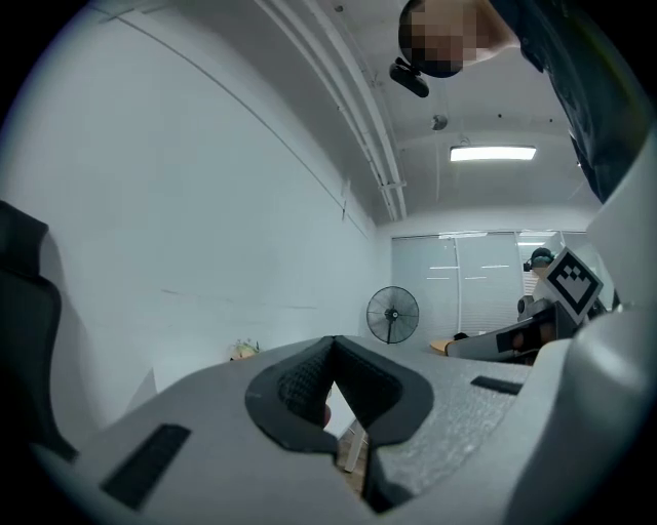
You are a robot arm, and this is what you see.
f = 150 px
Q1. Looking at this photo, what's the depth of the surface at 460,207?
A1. 216 cm

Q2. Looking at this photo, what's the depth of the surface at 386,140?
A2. 131 cm

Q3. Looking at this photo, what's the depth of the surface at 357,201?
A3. 216 cm

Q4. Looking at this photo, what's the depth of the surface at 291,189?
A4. 104 cm

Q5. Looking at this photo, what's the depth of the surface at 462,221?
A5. 209 cm

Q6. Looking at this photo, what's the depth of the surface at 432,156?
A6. 208 cm

